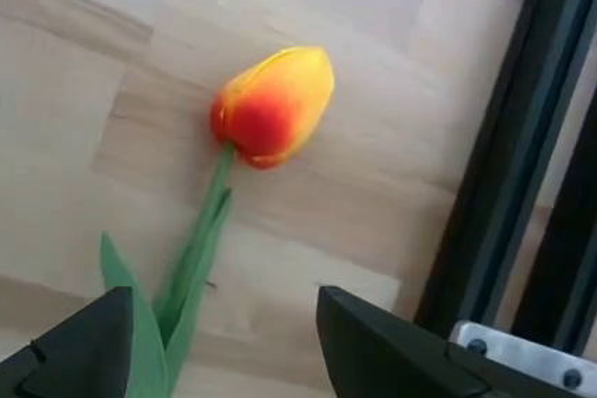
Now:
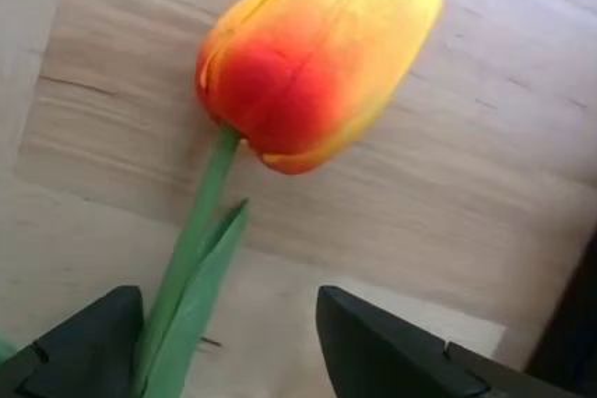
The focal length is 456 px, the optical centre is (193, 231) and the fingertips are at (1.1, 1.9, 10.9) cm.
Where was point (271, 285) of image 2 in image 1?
[248, 247]
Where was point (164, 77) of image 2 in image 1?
[179, 116]
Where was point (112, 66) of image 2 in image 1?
[151, 109]
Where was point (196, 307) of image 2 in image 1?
[203, 263]
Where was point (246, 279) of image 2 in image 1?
[232, 243]
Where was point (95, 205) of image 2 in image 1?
[140, 190]
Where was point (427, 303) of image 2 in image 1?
[346, 263]
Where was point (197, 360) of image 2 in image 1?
[202, 298]
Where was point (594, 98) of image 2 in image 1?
[434, 134]
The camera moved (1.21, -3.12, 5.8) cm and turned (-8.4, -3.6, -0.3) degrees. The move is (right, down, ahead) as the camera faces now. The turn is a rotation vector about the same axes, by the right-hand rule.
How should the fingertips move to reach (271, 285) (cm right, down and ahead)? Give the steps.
In image 1: (248, 247)
Lens distortion: small
Corrected for the turn = (248, 247) rotated by (8.4, 3.6, 0.3) degrees = (278, 180)
Parallax in y = 180 - 285 = -105 px
Pixels from centre = 180 - 231 = -51 px
Depth = (focal length * move down - pixels from centre * move ahead) / parallax = (456 * (-3.12) - (-51) * 5.8) / (-105) = (-1422.72 - (-295.8)) / (-105) = -1126.92 / (-105) = 10.7 cm
Right of the camera = (x - centre x) * depth / focal length = (271 - 193) * 10.7 / 456 = 1.8 cm
Down from the camera = (y - centre y) * depth / focal length = (285 - 231) * 10.7 / 456 = 1.3 cm
Offset = (right, down, depth) - fingertips = (1.8, 1.3, 10.7) - (1.1, 1.9, 10.9) = (0.7, -0.6, -0.2) cm
Between the fingers? yes
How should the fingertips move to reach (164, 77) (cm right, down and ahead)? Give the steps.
In image 1: (179, 116)
Lens distortion: small
Corrected for the turn = (179, 116) rotated by (8.4, 3.6, 0.3) degrees = (209, 42)
Parallax in x = 209 - 164 = 45 px
Pixels from centre = 209 - 193 = 16 px
Depth = (focal length * move right - pixels from centre * move ahead) / parallax = (456 * 1.21 - 16 * 5.8) / 45 = (551.76 - 92.8) / 45 = 458.96 / 45 = 10.2 cm
Right of the camera = (x - centre x) * depth / focal length = (164 - 193) * 10.2 / 456 = -0.6 cm
Down from the camera = (y - centre y) * depth / focal length = (77 - 231) * 10.2 / 456 = -3.4 cm
Offset = (right, down, depth) - fingertips = (-0.6, -3.4, 10.2) - (1.1, 1.9, 10.9) = (-1.7, -5.3, -0.7) cm
Between the fingers? no
